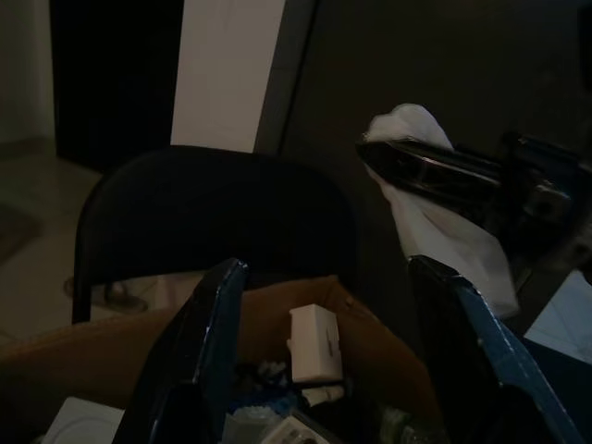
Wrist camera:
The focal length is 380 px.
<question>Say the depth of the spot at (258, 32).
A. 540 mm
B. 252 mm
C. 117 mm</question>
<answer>A.</answer>
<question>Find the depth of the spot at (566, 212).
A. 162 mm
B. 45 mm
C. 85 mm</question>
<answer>A.</answer>
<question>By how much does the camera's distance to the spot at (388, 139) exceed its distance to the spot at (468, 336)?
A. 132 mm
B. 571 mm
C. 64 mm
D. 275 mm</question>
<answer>A.</answer>
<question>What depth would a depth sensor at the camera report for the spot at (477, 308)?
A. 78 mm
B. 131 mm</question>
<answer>A.</answer>
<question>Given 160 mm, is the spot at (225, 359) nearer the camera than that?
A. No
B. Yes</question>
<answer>B.</answer>
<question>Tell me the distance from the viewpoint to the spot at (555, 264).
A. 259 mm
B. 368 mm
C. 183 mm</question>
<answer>C.</answer>
